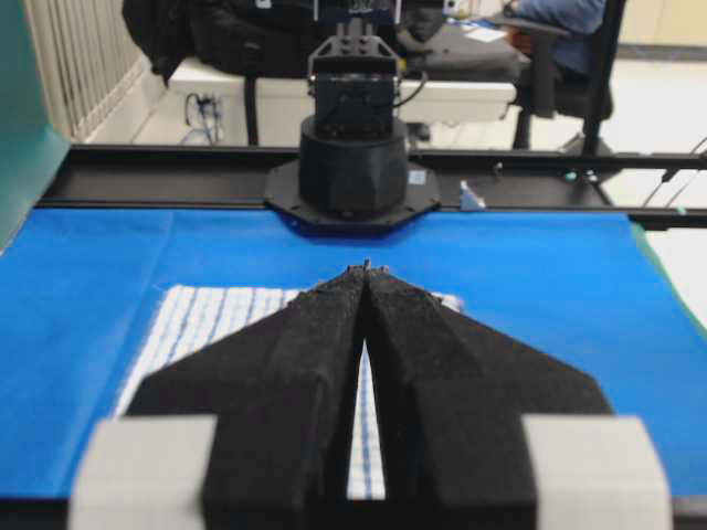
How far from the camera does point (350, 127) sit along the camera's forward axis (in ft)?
2.478

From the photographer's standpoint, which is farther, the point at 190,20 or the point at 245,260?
the point at 190,20

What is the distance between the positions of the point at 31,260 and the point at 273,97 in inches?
39.49

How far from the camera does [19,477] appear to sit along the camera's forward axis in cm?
48.1

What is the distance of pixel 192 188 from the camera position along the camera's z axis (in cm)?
89.3

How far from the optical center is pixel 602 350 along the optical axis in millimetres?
613

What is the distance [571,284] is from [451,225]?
0.529 feet

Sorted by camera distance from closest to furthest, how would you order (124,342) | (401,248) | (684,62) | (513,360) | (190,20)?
1. (513,360)
2. (124,342)
3. (401,248)
4. (190,20)
5. (684,62)

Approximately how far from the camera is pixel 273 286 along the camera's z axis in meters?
0.697

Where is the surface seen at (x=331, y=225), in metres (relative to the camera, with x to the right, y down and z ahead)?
(-0.010, -0.039, 0.782)

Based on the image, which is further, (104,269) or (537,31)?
(537,31)

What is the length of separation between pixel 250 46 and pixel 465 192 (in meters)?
0.903

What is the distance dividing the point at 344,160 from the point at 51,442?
0.408 metres

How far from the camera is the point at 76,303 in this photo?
66.7cm

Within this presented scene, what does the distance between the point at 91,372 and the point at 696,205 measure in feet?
2.390

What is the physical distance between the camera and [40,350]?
1.983 feet

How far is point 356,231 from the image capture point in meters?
0.786

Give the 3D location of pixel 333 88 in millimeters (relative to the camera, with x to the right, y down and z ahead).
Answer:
(-8, -177, 722)

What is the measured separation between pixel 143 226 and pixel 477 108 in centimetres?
106.0

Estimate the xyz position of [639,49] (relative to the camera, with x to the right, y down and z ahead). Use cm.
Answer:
(171.9, -122.2, 403.5)

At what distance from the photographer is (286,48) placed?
5.159 ft

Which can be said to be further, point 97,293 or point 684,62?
point 684,62

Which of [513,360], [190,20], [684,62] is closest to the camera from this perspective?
[513,360]
